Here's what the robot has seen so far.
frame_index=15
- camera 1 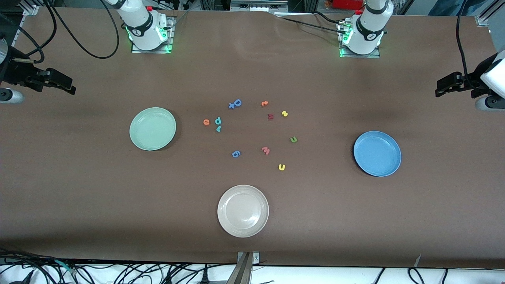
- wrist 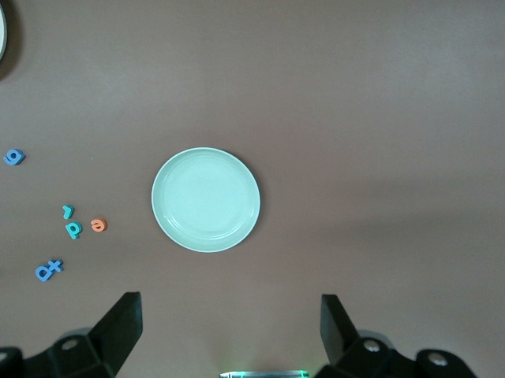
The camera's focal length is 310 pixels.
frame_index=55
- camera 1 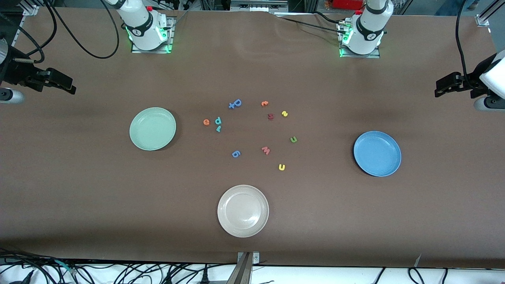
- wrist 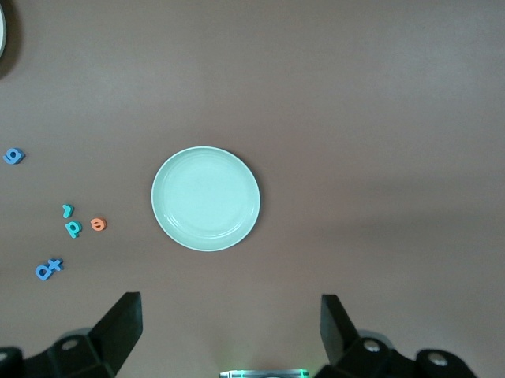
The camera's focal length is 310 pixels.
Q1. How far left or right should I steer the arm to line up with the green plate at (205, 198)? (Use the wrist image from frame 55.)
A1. 8cm to the left

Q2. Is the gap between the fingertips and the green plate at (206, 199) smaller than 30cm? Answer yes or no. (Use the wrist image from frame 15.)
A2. no

